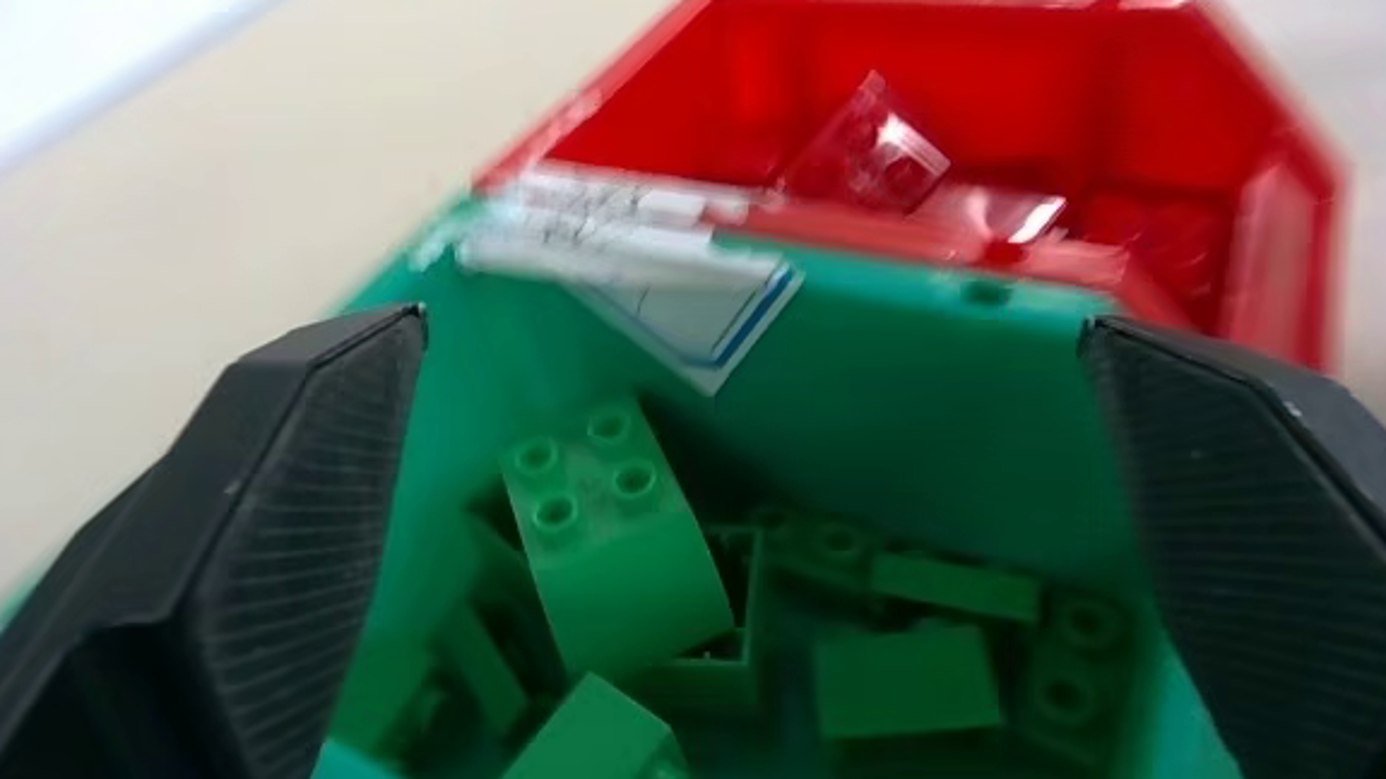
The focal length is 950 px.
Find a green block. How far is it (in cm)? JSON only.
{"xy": [629, 583], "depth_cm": 18.7}
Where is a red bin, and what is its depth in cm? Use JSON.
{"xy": [1120, 102], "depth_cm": 25.2}
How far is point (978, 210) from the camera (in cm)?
25.0
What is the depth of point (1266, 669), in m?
0.071
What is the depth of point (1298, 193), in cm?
23.0
